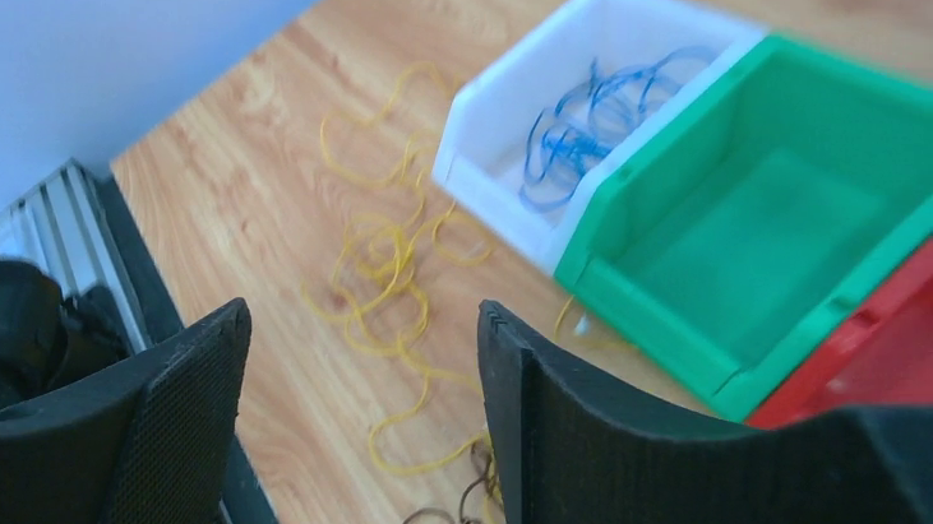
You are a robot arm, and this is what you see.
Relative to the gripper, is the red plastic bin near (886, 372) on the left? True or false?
false
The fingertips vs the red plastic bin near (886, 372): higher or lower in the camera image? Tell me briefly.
In the camera image, the fingertips appear higher than the red plastic bin near (886, 372).
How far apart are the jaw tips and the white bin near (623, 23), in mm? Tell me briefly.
335 mm away.
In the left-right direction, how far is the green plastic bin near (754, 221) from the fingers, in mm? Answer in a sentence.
My estimate is 234 mm to the right.
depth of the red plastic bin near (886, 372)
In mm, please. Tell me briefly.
275 mm from the camera.
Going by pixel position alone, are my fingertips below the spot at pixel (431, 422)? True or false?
False.
